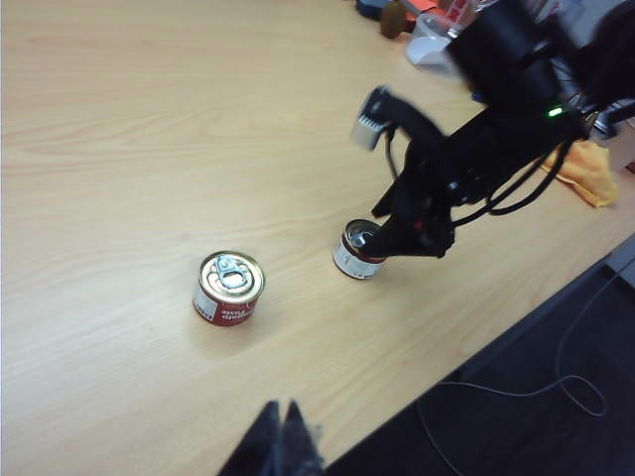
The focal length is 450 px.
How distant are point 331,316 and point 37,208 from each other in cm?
28.1

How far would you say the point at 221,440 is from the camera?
32.2 cm

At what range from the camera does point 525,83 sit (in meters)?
0.319

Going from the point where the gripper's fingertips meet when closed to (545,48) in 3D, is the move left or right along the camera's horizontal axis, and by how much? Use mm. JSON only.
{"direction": "right", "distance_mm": 160}

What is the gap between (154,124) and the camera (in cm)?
53.3

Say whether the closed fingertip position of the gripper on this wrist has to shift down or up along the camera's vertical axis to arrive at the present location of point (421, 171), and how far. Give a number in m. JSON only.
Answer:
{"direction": "up", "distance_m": 0.096}

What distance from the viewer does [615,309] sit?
1907 mm

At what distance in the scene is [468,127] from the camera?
37.0 cm

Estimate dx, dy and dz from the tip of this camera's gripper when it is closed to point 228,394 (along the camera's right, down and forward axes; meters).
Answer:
(-0.065, 0.081, 0.251)

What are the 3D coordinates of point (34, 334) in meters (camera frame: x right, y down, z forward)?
(-0.210, 0.069, 0.326)

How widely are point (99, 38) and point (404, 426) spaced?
3.557ft

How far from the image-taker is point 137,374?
332 millimetres

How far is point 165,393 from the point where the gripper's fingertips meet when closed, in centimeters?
26.9

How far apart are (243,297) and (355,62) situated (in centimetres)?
64.9

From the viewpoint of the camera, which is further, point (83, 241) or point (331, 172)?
point (331, 172)

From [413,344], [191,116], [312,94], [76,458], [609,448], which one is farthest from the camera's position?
[609,448]

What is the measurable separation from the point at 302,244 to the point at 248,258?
0.329 feet

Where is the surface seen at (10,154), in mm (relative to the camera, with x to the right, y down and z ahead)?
(-299, -81, 429)

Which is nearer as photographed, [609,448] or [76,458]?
[76,458]

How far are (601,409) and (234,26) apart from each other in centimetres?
157.3

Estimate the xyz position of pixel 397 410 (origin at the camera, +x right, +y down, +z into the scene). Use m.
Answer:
(0.061, 0.147, 0.387)

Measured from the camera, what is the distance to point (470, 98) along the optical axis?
0.953m

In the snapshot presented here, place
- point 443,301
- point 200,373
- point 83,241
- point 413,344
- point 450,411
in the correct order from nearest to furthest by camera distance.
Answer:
1. point 200,373
2. point 83,241
3. point 413,344
4. point 443,301
5. point 450,411

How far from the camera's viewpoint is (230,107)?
614mm

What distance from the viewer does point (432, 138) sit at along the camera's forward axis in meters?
0.370

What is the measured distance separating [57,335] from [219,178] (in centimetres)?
23.8

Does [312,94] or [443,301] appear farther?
[312,94]
